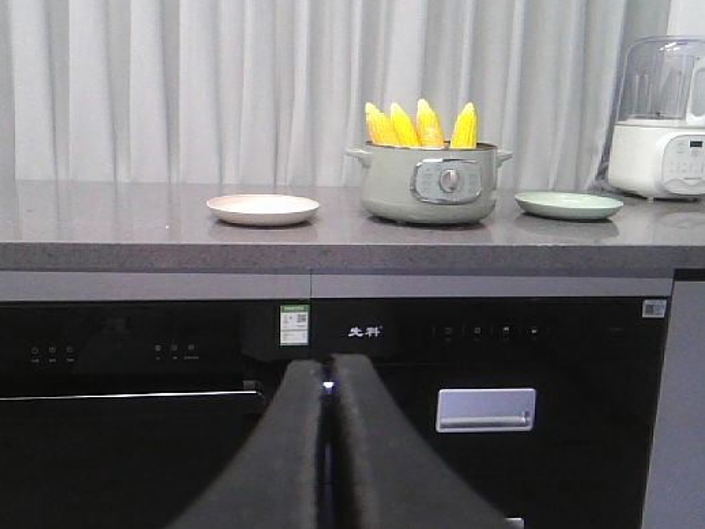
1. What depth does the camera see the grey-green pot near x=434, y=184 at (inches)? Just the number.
43.2
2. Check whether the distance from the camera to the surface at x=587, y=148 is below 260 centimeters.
Yes.
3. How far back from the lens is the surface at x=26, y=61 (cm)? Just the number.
146.1
